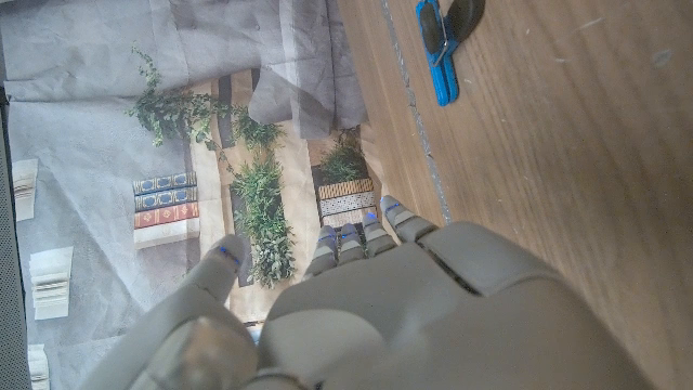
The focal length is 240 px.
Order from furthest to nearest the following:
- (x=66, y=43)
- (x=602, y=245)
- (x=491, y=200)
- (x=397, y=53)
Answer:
(x=66, y=43), (x=397, y=53), (x=491, y=200), (x=602, y=245)

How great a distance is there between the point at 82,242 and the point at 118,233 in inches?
3.06

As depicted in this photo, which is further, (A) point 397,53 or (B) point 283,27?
(B) point 283,27

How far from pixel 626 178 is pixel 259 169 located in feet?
1.72

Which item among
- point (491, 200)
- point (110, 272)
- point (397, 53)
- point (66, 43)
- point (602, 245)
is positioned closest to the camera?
point (602, 245)

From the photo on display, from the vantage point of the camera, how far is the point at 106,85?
59.7cm

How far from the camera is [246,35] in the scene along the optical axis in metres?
0.59

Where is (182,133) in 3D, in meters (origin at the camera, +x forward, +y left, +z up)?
(0.537, 0.351, 0.136)

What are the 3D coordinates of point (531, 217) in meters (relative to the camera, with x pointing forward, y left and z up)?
(0.146, -0.114, -0.009)

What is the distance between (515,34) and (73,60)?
915 mm

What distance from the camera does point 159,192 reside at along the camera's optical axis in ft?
1.74

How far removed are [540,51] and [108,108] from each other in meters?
0.77

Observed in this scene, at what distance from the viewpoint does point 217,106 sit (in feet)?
1.79

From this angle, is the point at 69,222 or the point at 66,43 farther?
the point at 66,43

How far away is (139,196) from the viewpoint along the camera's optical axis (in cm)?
53.2

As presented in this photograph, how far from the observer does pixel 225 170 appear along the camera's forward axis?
53.2 cm

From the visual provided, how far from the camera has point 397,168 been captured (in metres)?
0.42

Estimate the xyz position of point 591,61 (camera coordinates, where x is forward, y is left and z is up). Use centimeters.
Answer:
(9.6, -9.9, 5.1)

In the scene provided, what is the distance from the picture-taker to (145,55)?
1.963ft

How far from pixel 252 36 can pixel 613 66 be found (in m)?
0.67

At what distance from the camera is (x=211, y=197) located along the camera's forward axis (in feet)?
1.73

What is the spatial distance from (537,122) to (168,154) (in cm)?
64.0

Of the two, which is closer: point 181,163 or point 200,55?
point 181,163
